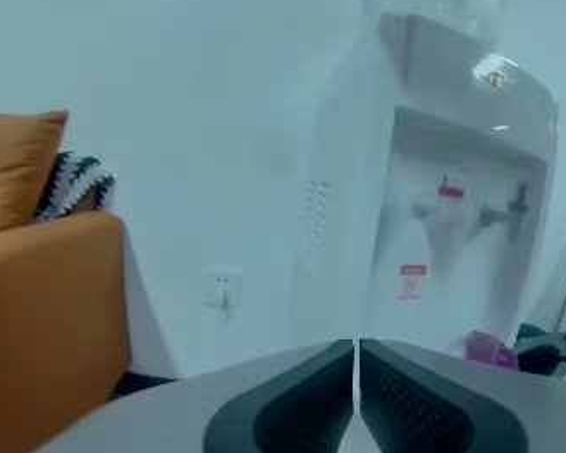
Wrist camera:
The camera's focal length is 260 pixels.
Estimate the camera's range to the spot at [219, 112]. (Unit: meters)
about 0.515 m
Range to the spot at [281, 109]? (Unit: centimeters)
about 50.9 cm
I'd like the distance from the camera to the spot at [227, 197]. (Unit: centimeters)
about 55.9 cm
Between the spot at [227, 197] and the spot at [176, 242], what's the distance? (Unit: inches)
about 6.2 in
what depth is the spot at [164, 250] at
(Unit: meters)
about 0.593 m
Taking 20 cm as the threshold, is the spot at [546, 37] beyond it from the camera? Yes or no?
yes
